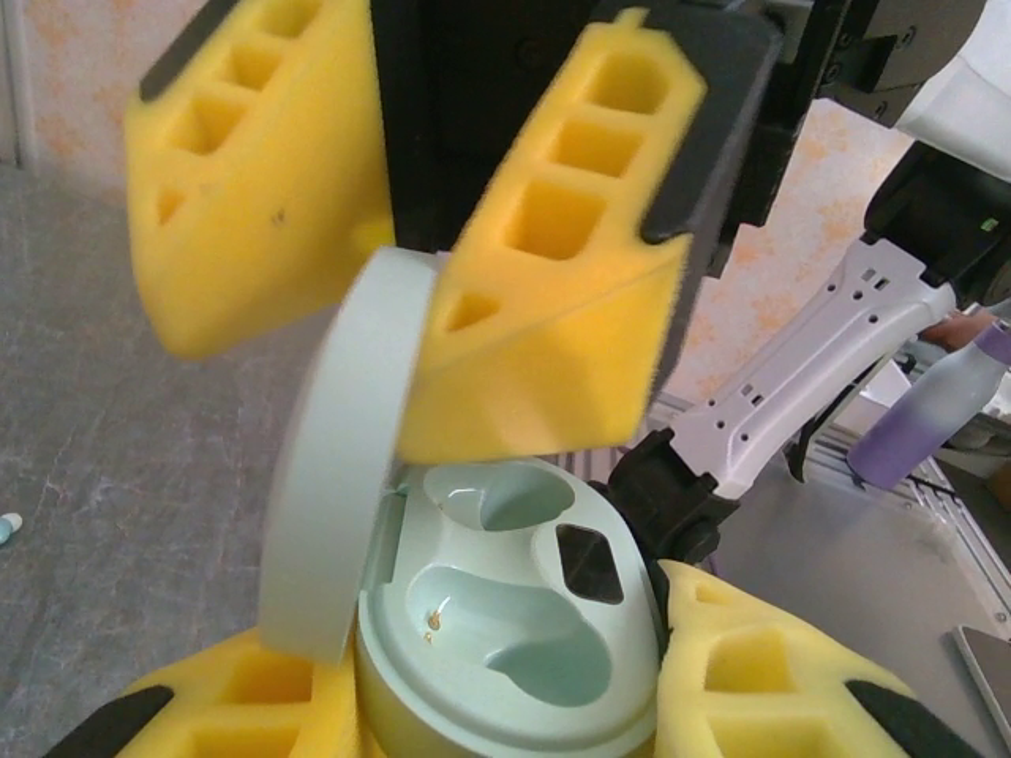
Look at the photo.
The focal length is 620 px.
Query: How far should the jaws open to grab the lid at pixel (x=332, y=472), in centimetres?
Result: Roughly 1.0 centimetres
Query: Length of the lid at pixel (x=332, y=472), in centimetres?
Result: Roughly 4.6 centimetres
